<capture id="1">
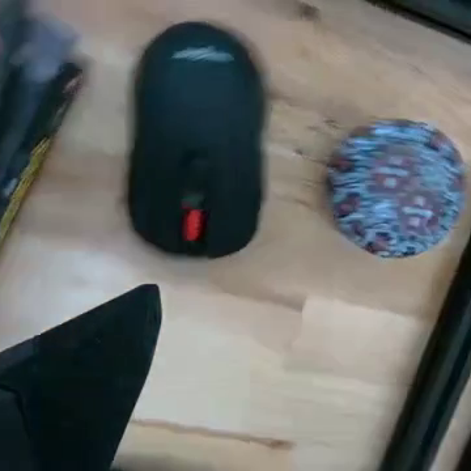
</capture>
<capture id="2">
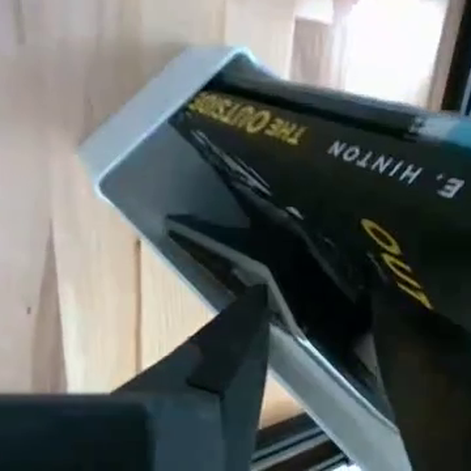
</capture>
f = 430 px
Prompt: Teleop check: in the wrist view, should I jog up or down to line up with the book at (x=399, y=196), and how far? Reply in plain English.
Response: The up/down offset of the book at (x=399, y=196) from the tool axis, in the gripper's frame, is 3.5 centimeters up.

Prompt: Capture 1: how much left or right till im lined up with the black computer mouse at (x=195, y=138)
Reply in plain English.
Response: The left/right gap between the gripper fingers and the black computer mouse at (x=195, y=138) measures 5.0 centimeters left.

